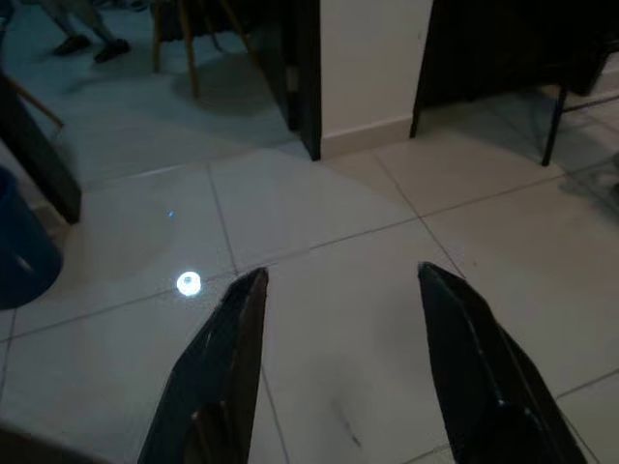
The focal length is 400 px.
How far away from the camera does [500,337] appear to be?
0.075m

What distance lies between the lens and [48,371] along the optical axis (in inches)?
34.60

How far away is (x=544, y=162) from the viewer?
1.269m

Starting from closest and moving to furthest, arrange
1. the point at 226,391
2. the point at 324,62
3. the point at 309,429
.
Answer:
1. the point at 226,391
2. the point at 309,429
3. the point at 324,62

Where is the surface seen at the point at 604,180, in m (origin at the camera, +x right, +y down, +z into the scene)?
(0.923, -0.174, 1.226)

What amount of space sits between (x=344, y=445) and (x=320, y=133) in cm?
85.9

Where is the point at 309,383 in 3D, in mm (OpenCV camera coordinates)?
(-2, 327, 871)

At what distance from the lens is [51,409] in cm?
83.5

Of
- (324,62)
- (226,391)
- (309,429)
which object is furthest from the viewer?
(324,62)

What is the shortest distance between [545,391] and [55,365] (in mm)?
1055

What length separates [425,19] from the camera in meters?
1.072

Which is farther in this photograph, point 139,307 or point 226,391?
point 139,307

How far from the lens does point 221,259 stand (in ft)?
3.506

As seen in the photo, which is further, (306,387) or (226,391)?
(306,387)

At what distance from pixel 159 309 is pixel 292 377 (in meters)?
0.370

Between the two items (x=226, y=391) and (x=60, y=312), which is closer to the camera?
(x=226, y=391)

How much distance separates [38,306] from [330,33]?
1.011 m

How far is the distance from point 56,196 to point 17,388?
0.500 m

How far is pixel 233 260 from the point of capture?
1066 mm

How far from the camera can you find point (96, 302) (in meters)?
0.985

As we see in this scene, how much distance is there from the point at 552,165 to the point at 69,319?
4.831 ft

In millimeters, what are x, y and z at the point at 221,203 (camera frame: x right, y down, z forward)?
(-269, -96, 1206)

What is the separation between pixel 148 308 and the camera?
0.973m
